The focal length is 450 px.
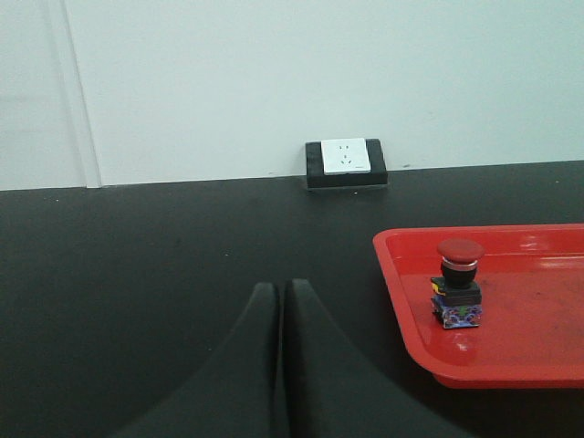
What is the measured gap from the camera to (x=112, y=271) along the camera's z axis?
22.48 inches

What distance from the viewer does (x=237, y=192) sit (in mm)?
839

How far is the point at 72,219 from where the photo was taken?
0.756 meters

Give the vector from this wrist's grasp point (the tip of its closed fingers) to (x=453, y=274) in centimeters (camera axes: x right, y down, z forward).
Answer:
(14.8, 3.6, 27.8)

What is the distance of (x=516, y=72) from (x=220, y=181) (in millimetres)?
601

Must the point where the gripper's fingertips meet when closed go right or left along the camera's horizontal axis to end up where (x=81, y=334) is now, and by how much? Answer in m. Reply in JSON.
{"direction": "left", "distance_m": 0.199}

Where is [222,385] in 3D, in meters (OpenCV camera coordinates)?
(-0.010, 0.030, 0.072)

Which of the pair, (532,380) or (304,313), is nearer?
(304,313)

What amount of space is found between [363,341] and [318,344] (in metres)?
0.339

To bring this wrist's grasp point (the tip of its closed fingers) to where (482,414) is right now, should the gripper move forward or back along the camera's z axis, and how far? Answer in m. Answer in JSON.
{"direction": "forward", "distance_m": 0.202}

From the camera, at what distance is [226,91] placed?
0.868 meters

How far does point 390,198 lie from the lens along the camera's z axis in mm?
765

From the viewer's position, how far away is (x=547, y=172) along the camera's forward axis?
848 mm

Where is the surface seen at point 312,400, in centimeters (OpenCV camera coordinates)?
(0.4, 3.0, 6.8)

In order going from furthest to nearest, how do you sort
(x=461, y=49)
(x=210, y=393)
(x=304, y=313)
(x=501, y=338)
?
(x=461, y=49)
(x=501, y=338)
(x=304, y=313)
(x=210, y=393)

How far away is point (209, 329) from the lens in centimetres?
44.0

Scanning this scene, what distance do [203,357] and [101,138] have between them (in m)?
0.634

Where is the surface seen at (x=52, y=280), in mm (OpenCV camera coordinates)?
(-283, 101, 555)

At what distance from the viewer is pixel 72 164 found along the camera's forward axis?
922mm

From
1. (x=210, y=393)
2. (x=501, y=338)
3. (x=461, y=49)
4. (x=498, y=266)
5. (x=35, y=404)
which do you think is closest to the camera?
(x=210, y=393)

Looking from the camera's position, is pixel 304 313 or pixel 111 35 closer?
pixel 304 313

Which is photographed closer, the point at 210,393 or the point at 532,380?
the point at 210,393

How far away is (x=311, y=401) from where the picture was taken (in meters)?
0.068

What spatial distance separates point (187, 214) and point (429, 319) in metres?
0.442

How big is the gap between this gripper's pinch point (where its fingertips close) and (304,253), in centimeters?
46.5

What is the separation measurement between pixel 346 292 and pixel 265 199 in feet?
1.123

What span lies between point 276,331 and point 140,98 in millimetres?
856
